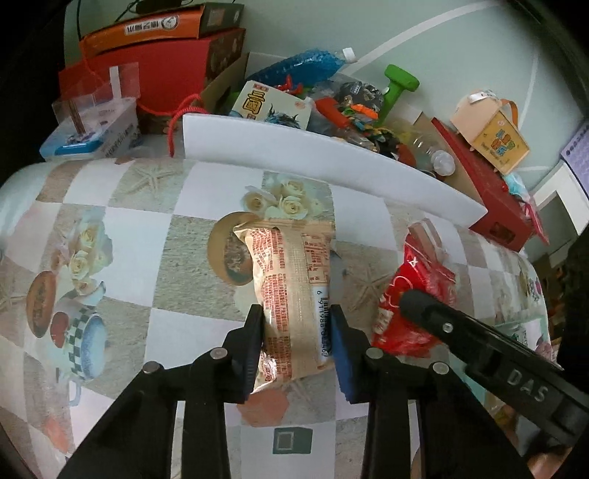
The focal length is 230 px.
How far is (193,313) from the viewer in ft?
0.410

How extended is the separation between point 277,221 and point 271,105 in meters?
0.214

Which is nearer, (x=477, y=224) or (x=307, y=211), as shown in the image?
(x=307, y=211)

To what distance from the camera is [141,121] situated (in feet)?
0.795

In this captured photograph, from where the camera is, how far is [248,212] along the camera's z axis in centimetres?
16.1

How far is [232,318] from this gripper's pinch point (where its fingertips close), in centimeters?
3.7

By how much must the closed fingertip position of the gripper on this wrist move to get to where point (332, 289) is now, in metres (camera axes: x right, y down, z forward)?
(0.028, -0.010, 0.026)

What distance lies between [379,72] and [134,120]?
0.463 m

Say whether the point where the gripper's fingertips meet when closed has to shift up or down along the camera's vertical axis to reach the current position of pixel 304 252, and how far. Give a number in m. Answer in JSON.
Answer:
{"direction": "up", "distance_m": 0.035}

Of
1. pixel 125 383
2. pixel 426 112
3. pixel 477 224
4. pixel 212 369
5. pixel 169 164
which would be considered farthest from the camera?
pixel 426 112

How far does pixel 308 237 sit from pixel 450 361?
7.18 inches

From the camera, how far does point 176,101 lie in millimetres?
225

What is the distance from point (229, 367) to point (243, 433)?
0.226 feet

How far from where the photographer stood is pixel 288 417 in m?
0.112

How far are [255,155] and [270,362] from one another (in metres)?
0.172

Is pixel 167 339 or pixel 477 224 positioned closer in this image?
pixel 167 339

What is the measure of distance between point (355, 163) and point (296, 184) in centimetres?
6.4

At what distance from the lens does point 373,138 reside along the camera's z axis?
0.327 metres

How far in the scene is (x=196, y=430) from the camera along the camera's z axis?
4.2 centimetres

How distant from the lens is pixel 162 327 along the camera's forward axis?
0.115m

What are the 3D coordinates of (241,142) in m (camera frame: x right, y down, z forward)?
(-0.047, -0.100, 0.183)

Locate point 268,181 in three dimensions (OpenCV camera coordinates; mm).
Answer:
(-21, -60, 180)

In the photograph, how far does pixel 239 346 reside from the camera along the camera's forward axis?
8.4 cm

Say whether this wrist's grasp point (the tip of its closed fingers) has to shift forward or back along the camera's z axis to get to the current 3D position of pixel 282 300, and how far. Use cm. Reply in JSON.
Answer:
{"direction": "back", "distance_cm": 2.2}

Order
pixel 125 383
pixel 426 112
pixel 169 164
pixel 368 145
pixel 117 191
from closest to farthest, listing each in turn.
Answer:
pixel 125 383, pixel 117 191, pixel 169 164, pixel 368 145, pixel 426 112

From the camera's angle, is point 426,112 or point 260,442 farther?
point 426,112

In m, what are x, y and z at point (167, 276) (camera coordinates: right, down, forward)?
(-0.080, 0.015, 0.128)
